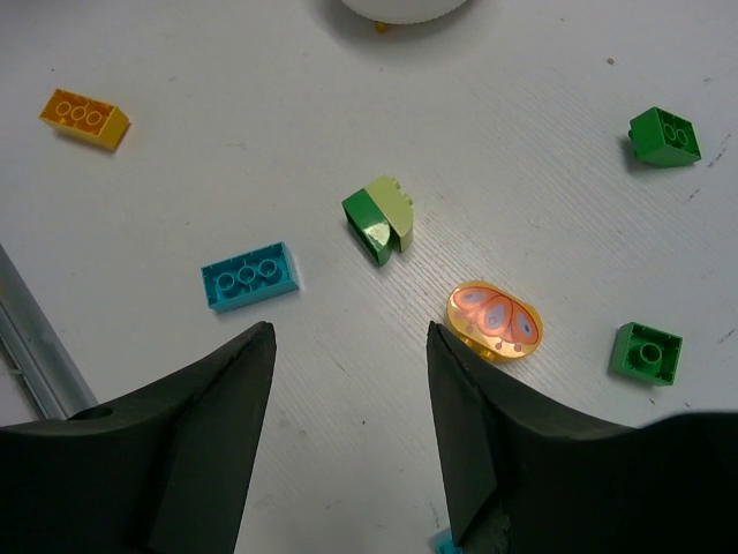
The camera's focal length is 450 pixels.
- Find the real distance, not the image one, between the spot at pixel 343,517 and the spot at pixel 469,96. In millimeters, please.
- 332 mm
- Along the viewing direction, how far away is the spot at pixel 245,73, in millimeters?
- 399 mm
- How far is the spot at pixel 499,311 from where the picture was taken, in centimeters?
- 29.0 cm
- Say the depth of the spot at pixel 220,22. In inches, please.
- 16.4 in
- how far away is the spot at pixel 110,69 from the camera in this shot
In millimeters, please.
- 416 mm
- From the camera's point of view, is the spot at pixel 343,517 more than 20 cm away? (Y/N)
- Y
